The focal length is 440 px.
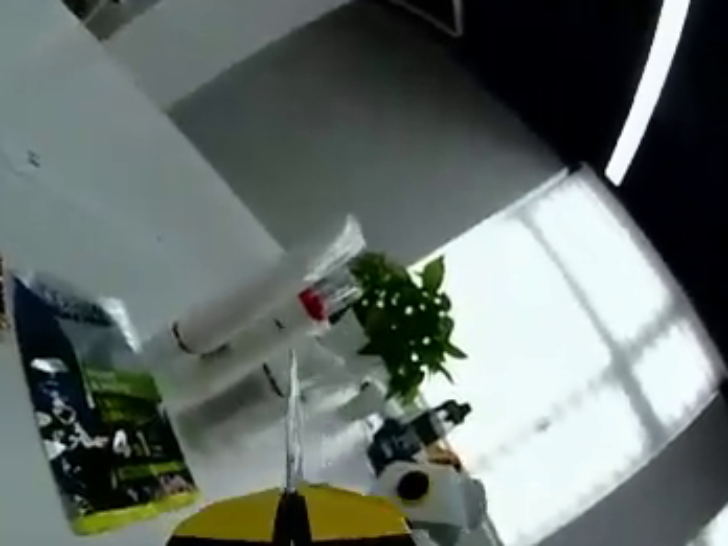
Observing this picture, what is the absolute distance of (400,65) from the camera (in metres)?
2.993

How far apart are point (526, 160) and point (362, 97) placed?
1177mm

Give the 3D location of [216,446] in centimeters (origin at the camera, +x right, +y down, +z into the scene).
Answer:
(-11.3, 13.9, 31.9)

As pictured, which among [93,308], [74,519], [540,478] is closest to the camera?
[74,519]

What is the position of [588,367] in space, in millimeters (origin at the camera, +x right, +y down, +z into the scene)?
(1308, 513, 2271)

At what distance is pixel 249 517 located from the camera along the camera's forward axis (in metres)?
0.088

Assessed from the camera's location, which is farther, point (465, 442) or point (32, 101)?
point (465, 442)

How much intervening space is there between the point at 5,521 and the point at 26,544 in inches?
0.51

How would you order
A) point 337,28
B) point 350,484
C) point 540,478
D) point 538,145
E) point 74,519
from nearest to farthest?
point 74,519 < point 350,484 < point 540,478 < point 538,145 < point 337,28

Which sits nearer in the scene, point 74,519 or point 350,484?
point 74,519

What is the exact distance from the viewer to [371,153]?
9.078 feet

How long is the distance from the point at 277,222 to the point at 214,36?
3.883 ft

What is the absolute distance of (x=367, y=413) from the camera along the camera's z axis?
1011 mm

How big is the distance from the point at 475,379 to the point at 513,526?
34.25 inches

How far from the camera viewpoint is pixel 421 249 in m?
2.548

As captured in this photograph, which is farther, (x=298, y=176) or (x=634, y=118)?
(x=298, y=176)

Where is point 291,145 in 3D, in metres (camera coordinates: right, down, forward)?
(-0.462, -0.853, 2.847)

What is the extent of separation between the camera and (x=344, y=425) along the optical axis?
89.1 centimetres

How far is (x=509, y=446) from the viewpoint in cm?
220.8

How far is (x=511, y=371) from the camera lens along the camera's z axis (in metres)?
2.321

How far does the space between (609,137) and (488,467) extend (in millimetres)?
2048

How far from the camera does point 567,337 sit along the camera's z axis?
2.332 meters

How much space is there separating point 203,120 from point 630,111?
2811 millimetres
